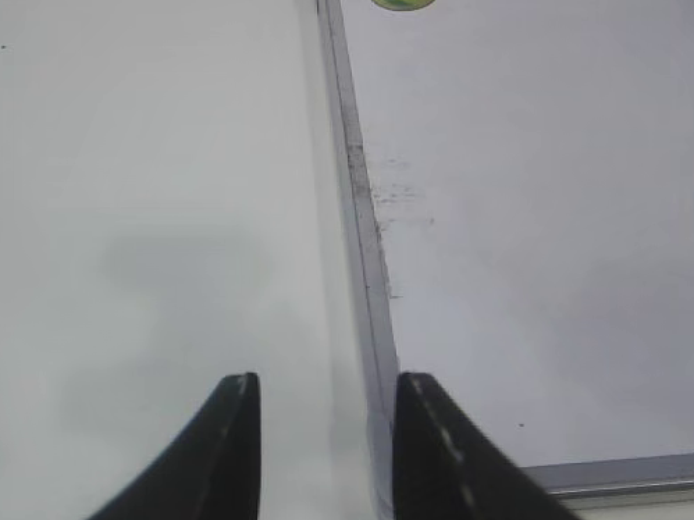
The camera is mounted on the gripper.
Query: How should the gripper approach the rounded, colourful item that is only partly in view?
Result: Move the camera until the whole item is visible before trying to grasp it.
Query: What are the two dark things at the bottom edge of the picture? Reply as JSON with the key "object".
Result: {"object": "black gripper fingers"}
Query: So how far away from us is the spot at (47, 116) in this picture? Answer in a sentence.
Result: The spot at (47, 116) sits 474 mm from the camera.
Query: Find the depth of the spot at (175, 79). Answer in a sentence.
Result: From where the picture was taken, the spot at (175, 79) is about 500 mm away.
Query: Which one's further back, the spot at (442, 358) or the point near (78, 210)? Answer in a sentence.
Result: Between the point near (78, 210) and the spot at (442, 358), the one that lies farther from the camera is the point near (78, 210).
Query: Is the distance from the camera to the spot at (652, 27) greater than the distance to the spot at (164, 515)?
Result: Yes.
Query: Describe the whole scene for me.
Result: The view is mostly pale, smooth surfaces, with a grey strip running down the middle and another grey edge at the lower right. There are some dark scuff marks to the right of the central strip. A gripper reaches in from below, and part of a rounded green and yellowish item shows at the top.
